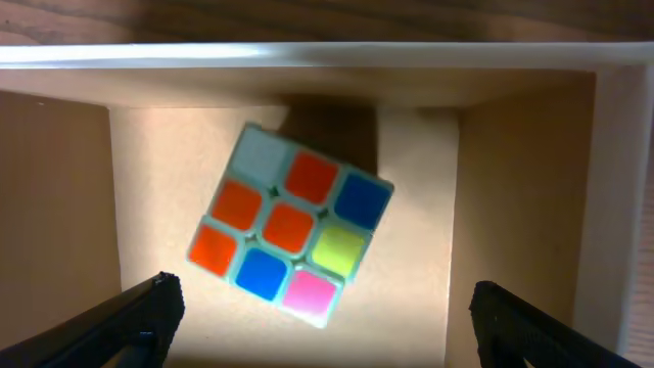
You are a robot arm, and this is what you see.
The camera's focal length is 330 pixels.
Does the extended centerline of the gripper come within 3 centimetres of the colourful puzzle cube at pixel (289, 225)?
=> yes
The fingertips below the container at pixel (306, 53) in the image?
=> Yes.
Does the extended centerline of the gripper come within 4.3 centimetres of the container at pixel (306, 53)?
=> no
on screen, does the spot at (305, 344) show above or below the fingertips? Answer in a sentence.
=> In the photo, the spot at (305, 344) is below the fingertips.
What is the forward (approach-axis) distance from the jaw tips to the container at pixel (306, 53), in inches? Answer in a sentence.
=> To be level with the container at pixel (306, 53), the gripper must still advance 0.2 inches.
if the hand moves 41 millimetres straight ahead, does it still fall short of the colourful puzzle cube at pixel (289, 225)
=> no
